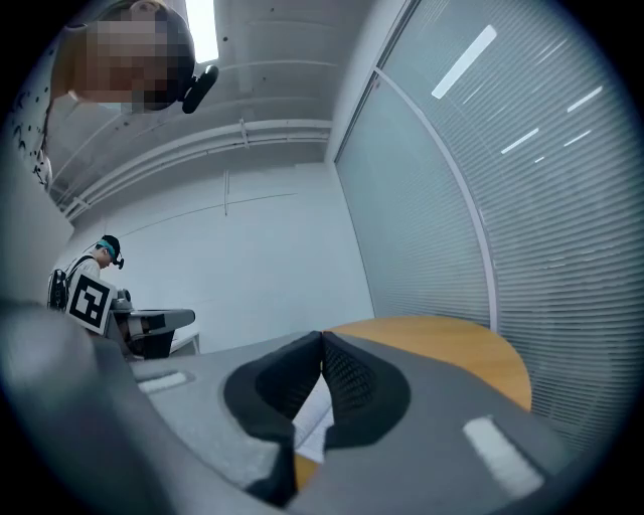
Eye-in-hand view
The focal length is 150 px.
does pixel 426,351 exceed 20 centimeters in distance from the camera Yes.
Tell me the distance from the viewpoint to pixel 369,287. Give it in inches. Roughly 57.9 inches.
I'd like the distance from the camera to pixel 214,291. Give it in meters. Roughly 1.386 meters.
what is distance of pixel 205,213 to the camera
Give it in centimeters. Roughly 154.1 centimeters.
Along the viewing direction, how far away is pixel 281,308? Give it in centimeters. Roughly 147.3 centimeters.
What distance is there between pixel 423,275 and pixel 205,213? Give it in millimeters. Roughly 2243 millimeters.
